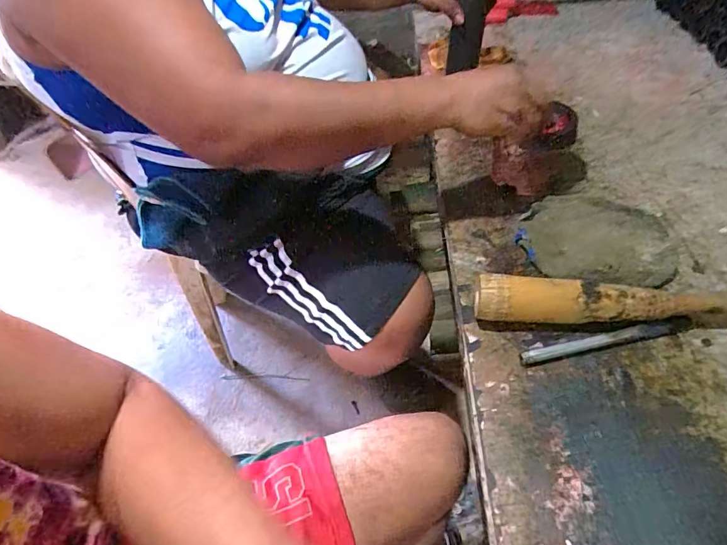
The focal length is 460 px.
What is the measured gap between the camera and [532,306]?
1.583ft

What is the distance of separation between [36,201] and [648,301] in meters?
2.084

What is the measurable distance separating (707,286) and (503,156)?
284 millimetres

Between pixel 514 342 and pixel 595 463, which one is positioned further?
pixel 514 342

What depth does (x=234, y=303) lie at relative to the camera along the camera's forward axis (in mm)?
1245

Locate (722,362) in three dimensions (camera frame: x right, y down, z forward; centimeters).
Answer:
(36.1, 9.0, 46.1)

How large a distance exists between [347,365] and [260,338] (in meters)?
0.524

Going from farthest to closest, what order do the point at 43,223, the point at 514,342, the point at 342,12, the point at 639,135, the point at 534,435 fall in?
the point at 43,223 → the point at 342,12 → the point at 639,135 → the point at 514,342 → the point at 534,435

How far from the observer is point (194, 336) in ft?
3.934

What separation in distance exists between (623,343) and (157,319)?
1.147 meters

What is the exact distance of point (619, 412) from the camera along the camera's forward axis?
437mm

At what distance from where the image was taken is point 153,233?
0.648 m

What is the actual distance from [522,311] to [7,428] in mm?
435

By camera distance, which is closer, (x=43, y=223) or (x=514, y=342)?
(x=514, y=342)

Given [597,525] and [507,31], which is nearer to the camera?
[597,525]

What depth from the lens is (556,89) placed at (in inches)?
31.86

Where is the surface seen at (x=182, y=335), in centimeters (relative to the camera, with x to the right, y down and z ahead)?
(-47.4, 16.4, 121.4)

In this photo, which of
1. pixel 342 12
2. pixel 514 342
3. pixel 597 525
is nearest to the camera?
pixel 597 525

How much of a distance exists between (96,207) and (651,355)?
170.1 cm

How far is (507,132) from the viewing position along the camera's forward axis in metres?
0.583

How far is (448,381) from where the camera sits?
1.055m

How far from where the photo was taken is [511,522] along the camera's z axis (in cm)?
38.4

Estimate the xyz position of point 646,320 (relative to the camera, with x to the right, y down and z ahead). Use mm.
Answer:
(297, 51, 481)
